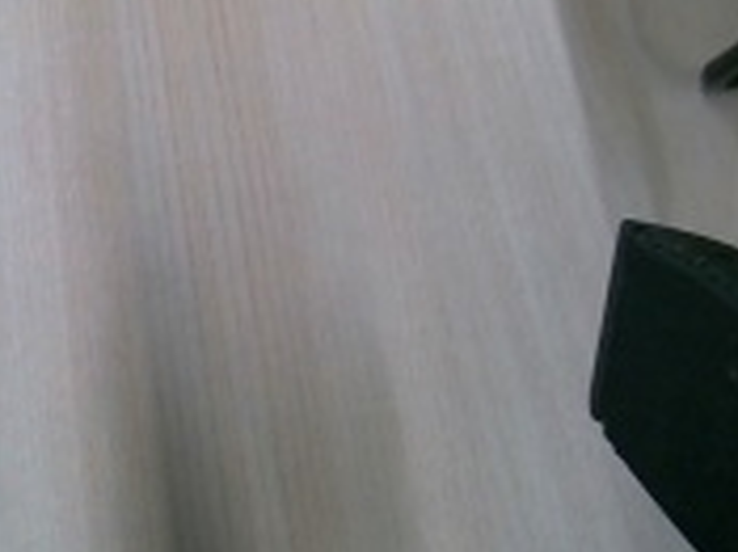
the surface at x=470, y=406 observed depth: 0.157m
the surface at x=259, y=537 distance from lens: 0.148m
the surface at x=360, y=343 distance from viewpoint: 0.155m
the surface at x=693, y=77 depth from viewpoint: 0.172m
